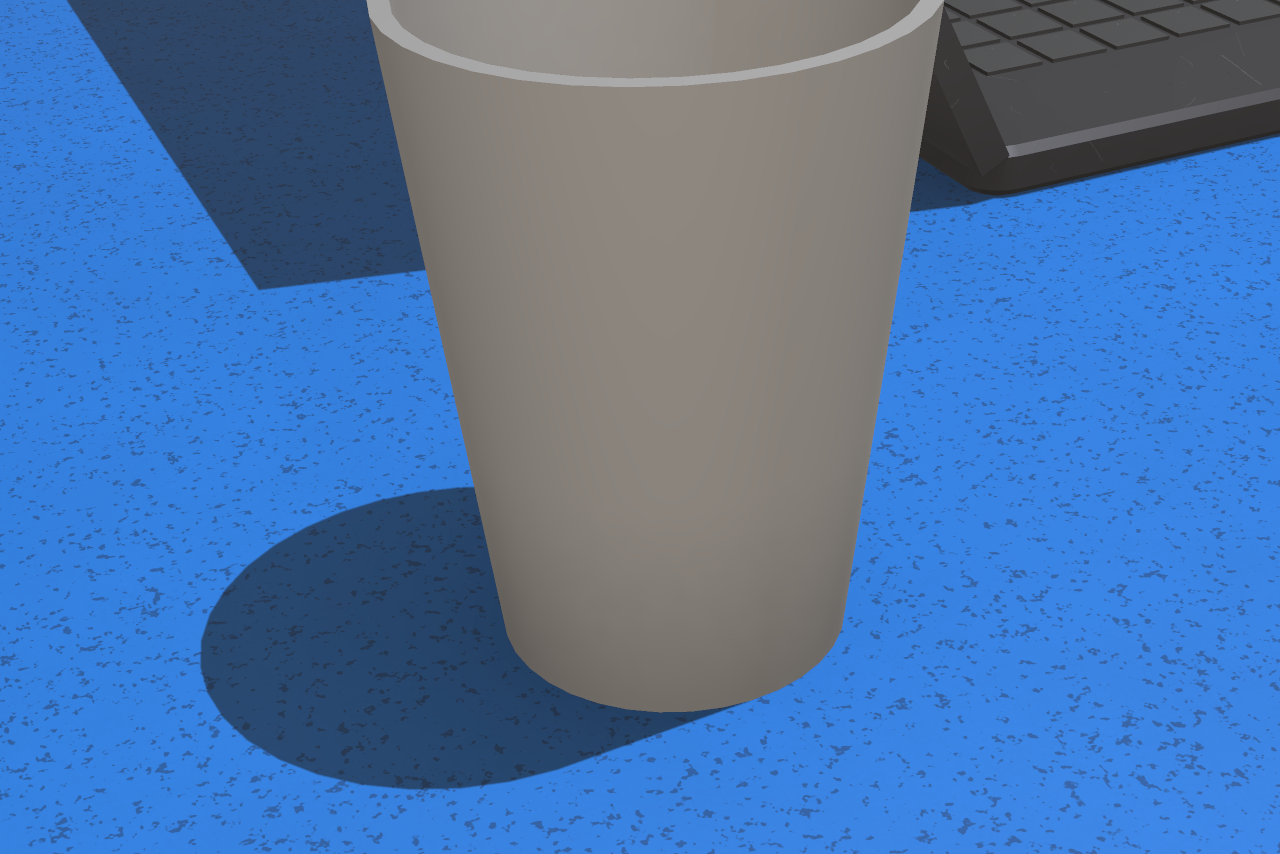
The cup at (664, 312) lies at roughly 260 mm from the camera.
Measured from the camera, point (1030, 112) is 474 mm away.
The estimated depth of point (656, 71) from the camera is 316 mm.
